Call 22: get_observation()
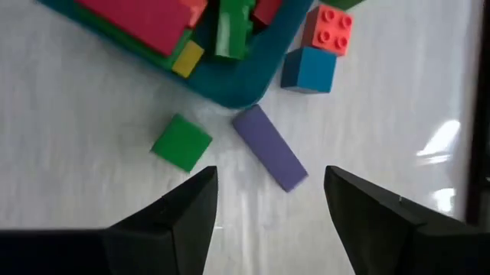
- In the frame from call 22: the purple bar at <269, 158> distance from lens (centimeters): 21.0
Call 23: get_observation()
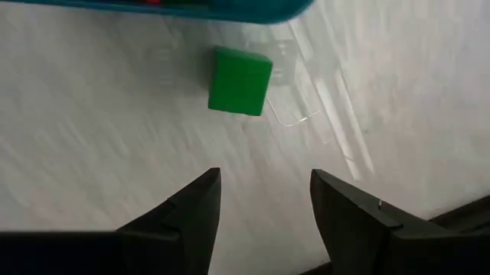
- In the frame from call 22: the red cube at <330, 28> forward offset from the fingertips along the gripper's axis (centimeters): 12.3
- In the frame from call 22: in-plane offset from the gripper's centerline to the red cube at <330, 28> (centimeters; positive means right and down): (5.9, -6.8)
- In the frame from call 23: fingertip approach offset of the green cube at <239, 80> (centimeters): 4.1
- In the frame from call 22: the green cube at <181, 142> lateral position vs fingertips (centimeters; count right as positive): -5.3
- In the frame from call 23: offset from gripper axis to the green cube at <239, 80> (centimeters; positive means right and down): (-1.3, -3.7)
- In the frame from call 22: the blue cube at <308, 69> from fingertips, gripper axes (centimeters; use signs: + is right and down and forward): (3.9, -3.8, 10.1)
